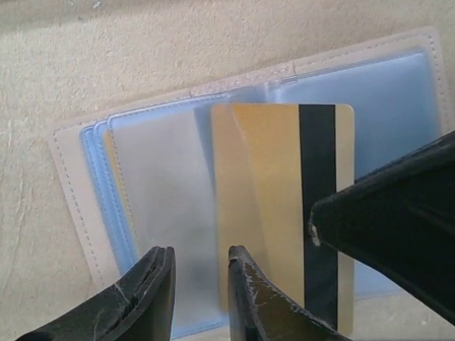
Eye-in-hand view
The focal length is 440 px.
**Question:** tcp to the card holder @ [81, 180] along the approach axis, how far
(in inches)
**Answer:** 1.5

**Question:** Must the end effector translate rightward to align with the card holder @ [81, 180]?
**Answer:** No

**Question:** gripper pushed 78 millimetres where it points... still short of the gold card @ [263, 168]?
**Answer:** No

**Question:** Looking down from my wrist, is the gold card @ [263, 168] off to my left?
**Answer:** No

